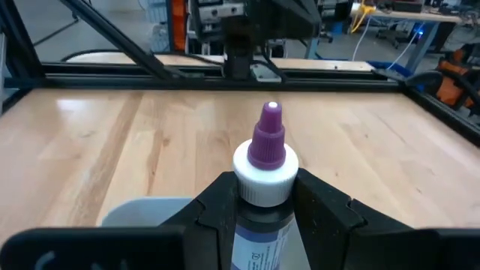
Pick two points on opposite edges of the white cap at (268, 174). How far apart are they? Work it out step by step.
Real span ≈ 2.3 cm
Endpoints: (234, 170), (294, 178)
Apparent span = sqrt((294 - 234)^2 + (178 - 170)^2) = 61 px
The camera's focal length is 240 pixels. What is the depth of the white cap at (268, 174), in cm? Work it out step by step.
Distance = focal length * real span / apparent span = 240 * 2.3 / 61 = 9.0 cm
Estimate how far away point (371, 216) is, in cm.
6.4
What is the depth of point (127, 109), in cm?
38.8
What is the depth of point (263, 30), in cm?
24.3
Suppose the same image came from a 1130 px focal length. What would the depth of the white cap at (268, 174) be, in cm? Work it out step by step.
Distance = focal length * real span / apparent span = 1130 * 2.3 / 61 = 42.6 cm
